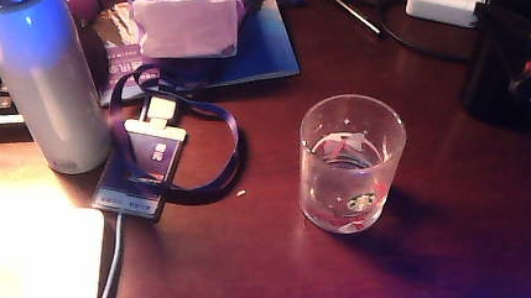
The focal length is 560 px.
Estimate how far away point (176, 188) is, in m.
0.50
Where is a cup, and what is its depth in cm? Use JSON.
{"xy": [353, 136], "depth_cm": 45.6}
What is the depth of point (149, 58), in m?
0.58
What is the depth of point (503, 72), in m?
0.49
